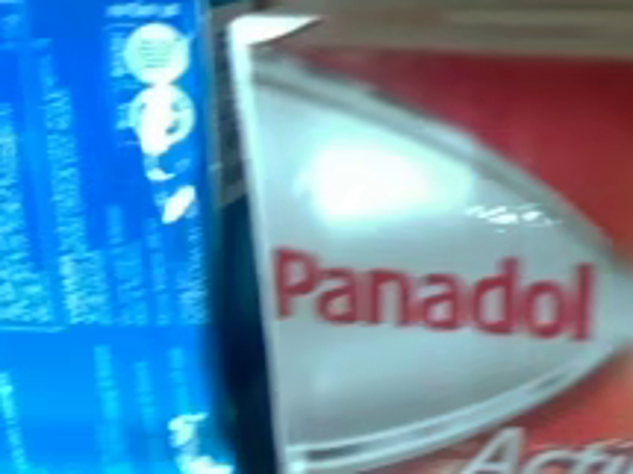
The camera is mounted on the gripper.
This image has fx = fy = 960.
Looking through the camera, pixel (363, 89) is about 0.105 m away.
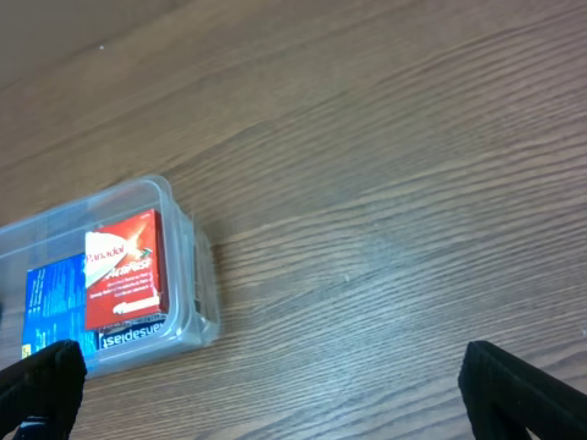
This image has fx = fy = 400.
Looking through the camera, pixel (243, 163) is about 0.416 m away.
